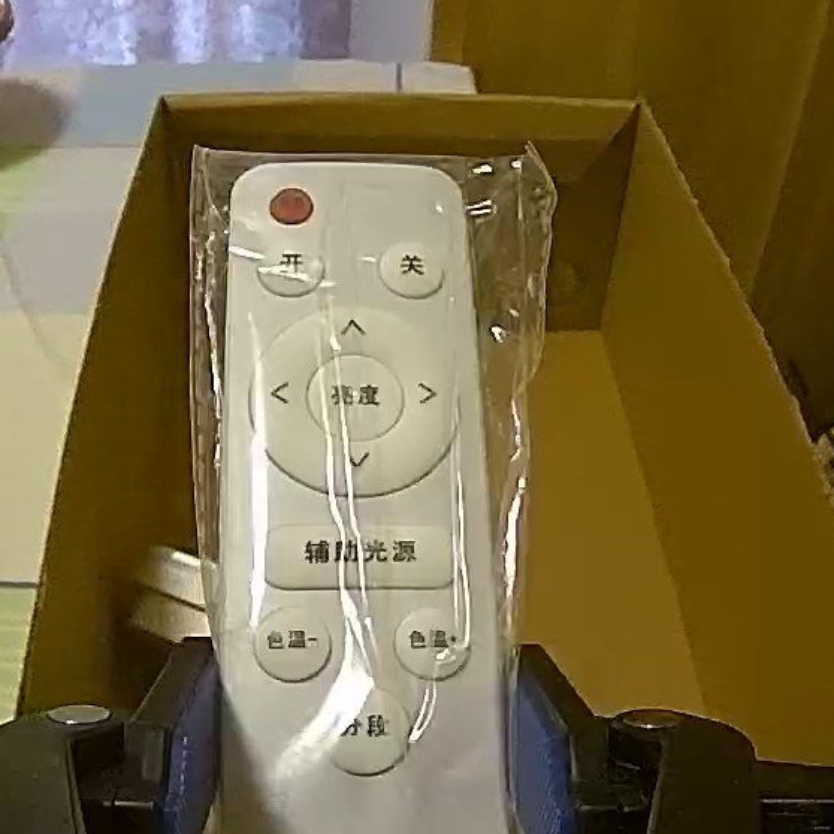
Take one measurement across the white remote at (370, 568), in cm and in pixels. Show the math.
Real span ≈ 3.5 cm
Edges: (218, 570), (496, 568)
Apparent span = sqrt((496 - 218)^2 + (570 - 568)^2) = 278 px
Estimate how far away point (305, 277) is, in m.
0.156
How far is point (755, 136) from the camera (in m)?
0.834
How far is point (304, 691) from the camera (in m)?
0.131
